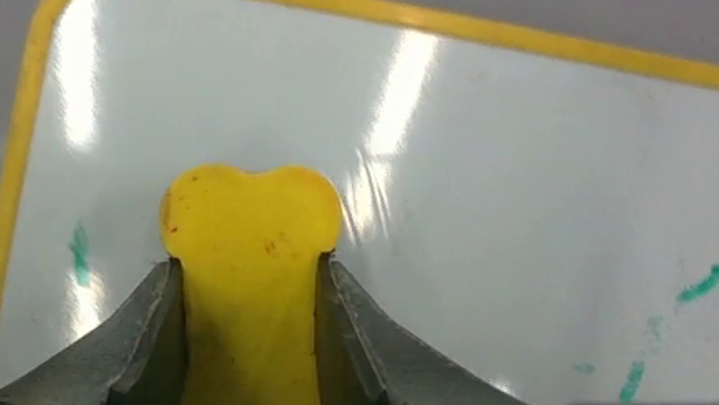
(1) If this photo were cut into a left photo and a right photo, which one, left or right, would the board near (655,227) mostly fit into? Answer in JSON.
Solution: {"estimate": "right"}
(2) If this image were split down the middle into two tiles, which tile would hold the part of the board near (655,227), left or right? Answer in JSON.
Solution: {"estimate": "right"}
